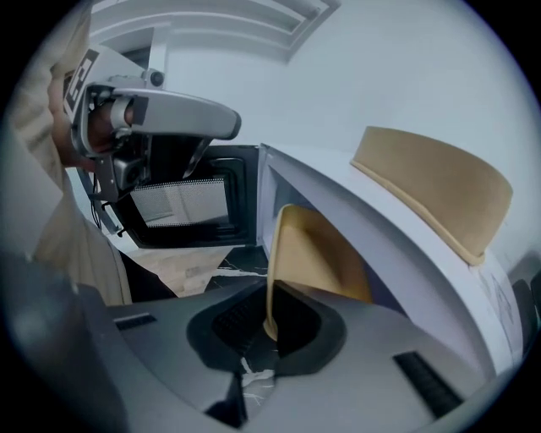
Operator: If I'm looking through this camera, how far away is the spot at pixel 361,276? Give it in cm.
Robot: 14.5 cm
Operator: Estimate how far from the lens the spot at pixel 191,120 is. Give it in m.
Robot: 0.068 m
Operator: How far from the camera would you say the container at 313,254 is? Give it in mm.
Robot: 178 mm
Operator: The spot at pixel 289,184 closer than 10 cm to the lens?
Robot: no
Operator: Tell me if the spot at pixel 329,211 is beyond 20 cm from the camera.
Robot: no
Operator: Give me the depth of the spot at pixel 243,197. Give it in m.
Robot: 0.245 m
